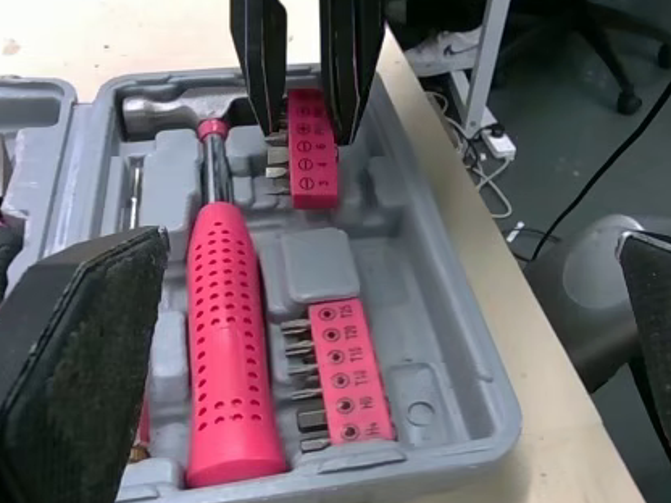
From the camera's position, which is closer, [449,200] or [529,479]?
[529,479]

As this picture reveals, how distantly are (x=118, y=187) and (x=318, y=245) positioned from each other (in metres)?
0.08

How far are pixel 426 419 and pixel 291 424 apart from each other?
0.04 m

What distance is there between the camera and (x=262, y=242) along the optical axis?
0.703 ft

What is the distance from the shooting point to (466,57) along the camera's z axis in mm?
1183

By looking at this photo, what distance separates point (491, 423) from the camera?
154 mm

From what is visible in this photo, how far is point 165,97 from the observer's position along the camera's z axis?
261 millimetres

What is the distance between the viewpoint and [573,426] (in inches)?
7.06

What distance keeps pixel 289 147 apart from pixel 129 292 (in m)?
0.13

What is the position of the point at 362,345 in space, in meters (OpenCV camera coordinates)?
(0.007, 0.026, 0.170)

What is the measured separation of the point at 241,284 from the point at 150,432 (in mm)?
48

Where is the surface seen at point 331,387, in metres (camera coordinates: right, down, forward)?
(-0.001, 0.035, 0.161)

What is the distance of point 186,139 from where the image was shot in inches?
9.39

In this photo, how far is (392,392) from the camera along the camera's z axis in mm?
178

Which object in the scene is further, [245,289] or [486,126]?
[486,126]

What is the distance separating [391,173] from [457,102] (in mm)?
1019

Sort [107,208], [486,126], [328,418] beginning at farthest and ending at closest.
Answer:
[486,126] → [107,208] → [328,418]

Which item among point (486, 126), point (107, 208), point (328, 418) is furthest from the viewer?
point (486, 126)

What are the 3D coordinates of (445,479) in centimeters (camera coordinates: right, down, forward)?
(2.6, 5.4, 14.4)

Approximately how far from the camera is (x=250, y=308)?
0.18 metres

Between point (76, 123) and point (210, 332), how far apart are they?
122mm

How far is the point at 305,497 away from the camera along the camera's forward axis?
137 mm

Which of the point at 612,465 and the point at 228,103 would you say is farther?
the point at 228,103
